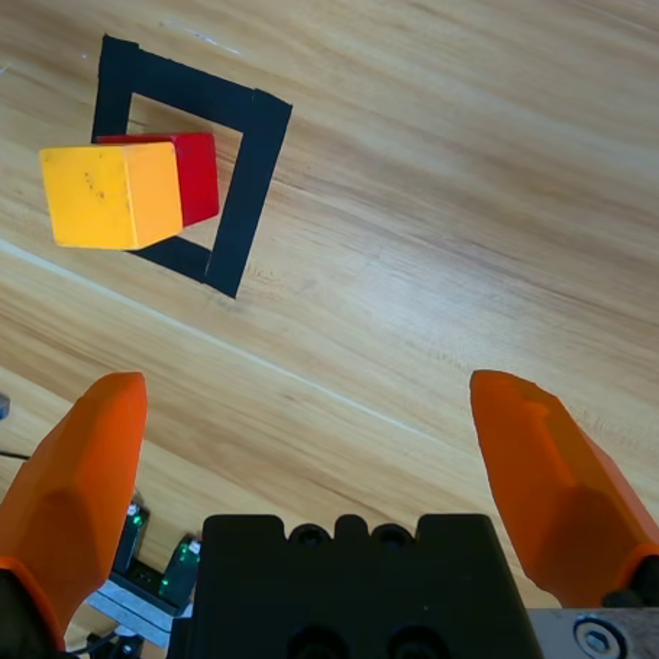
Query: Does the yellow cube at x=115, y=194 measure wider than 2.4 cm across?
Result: Yes
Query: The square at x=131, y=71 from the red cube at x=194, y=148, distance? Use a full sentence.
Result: The distance from the square at x=131, y=71 to the red cube at x=194, y=148 is 6.0 cm.
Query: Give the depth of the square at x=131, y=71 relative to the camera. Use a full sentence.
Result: Relative to the camera, the square at x=131, y=71 sits at a depth of 27.8 cm.
